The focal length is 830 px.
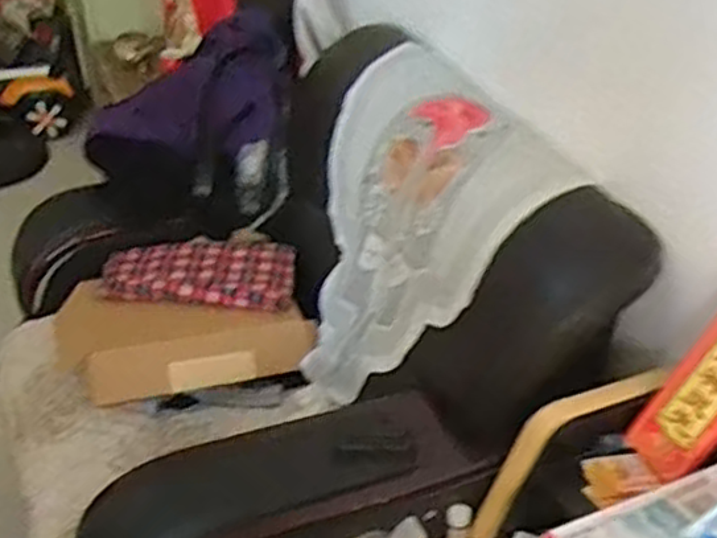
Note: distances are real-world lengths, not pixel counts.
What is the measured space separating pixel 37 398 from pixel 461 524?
738mm

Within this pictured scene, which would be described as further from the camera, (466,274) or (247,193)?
(247,193)

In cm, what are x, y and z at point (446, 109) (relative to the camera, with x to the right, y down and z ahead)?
(13.8, -24.6, 133.1)

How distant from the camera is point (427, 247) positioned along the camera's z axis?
126.4 centimetres

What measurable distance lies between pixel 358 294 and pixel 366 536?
1.417ft

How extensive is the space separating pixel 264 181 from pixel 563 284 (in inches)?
28.49

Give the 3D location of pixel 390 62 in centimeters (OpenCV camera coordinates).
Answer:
(5.5, -35.4, 148.9)

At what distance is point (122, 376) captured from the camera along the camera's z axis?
1.335 m

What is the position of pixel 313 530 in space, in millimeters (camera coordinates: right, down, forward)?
(-58, 335, 1035)

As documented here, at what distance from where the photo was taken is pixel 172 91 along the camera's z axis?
164.6 centimetres

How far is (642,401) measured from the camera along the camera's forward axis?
3.419 feet

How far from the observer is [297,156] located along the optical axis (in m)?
1.618

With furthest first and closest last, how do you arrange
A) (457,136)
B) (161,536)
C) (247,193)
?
(247,193)
(457,136)
(161,536)

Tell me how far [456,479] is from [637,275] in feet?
1.157

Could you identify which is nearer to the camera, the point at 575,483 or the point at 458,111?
the point at 575,483

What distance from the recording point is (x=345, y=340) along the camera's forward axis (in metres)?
1.362

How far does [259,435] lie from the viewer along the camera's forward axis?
1.127m

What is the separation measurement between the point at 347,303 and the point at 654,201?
513 millimetres

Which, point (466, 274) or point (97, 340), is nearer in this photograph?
point (466, 274)

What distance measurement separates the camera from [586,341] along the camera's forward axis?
107.5 cm

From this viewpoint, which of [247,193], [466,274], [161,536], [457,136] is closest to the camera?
[161,536]

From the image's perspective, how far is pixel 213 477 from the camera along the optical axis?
1061 millimetres

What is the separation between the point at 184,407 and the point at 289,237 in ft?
1.420
